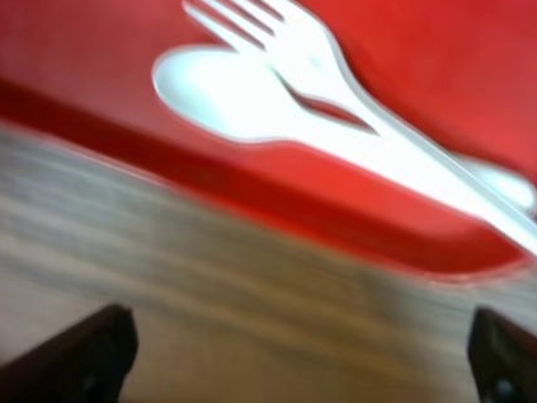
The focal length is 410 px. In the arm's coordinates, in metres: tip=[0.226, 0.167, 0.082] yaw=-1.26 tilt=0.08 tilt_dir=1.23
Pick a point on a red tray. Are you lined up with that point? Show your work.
Red tray: at (526, 46)
Going straight down, the gripper lands at: (313, 176)
Gap right in the picture: about 0.078 m
Gap up in the picture: about 0.055 m
Picture right, in the arm's axes = (cos(yaw), sin(yaw)) = (cos(-1.26), sin(-1.26)) = (0.306, -0.952)
Picture up, in the arm's axes = (-sin(yaw), cos(yaw)) = (0.952, 0.306)
Move = gap right * picture right + gap up * picture up = 0.078 * (0.306, -0.952) + 0.055 * (0.952, 0.306) = (0.076, -0.057) m
New position = tip + move = (0.226, 0.167) + (0.076, -0.057) = (0.302, 0.110) m
Distance to move = sqrt(0.076^2 + (-0.057)^2) = 0.095 m
Lined up (within 0.02 m)? 0.095 >= 0.02, so no
